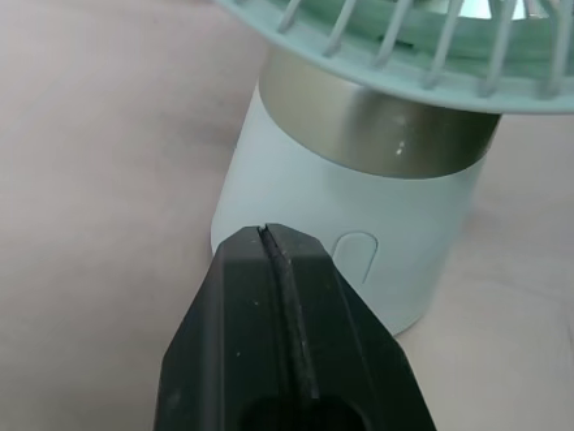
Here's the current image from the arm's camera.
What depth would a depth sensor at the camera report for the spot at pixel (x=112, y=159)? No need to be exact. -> Around 8 inches.
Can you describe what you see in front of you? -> A pale blue-green device with a slatted round top, a shiny metallic band and a smooth tapered base stands on a plain, light greyish surface. Your dark gripper fingers reach up from the bottom of the view and cover part of the base. Nothing else stands out around it.
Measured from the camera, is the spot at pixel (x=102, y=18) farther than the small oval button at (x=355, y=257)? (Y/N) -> Y.
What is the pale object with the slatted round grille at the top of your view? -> It looks like a small fan.
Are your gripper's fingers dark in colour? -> Yes, they're black.
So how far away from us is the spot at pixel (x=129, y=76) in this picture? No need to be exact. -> 10 inches, roughly.
